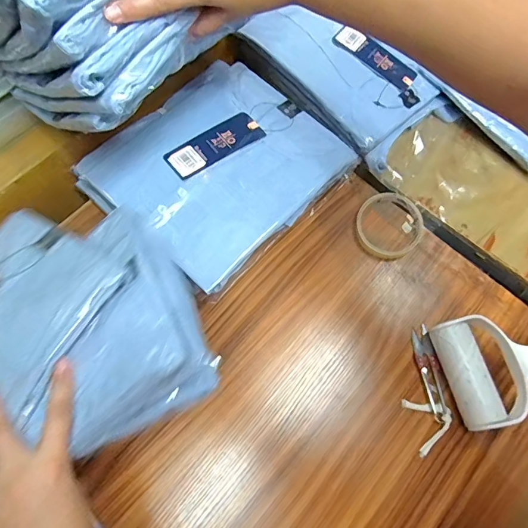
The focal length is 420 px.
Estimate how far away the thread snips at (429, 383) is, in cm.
45.8
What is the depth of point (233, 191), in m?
0.485
